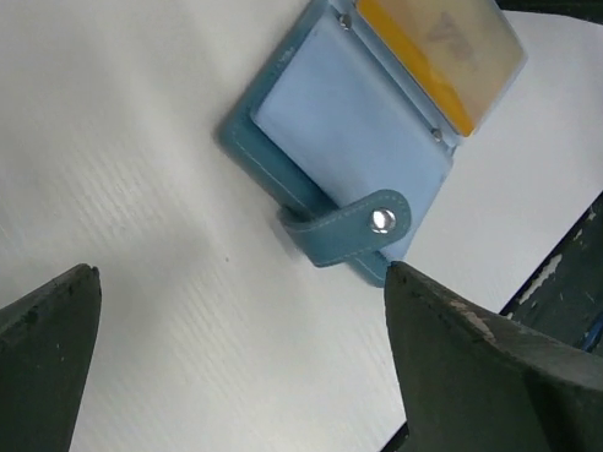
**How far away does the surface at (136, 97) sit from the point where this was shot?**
Approx. 17 cm.

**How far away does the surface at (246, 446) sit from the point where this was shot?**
Approx. 21 cm.

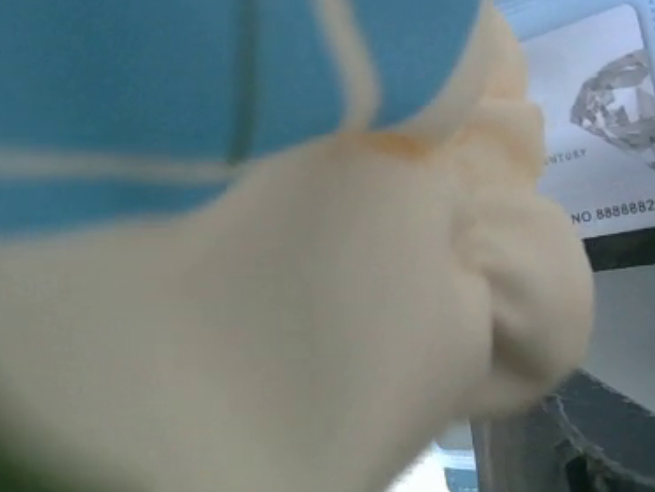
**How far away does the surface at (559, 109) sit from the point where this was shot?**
Approx. 19 cm.

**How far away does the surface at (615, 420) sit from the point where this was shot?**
Approx. 8 cm.

